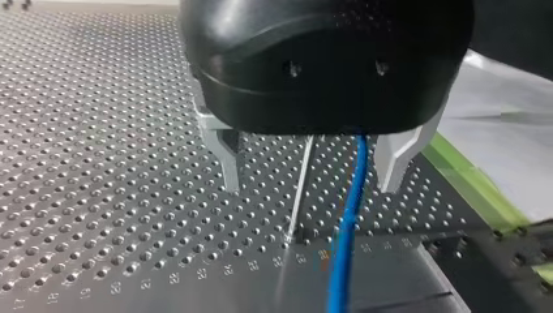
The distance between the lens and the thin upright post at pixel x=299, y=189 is twelve inches.
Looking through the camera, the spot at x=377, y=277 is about twelve inches away.
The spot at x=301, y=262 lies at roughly thirteen inches from the camera.
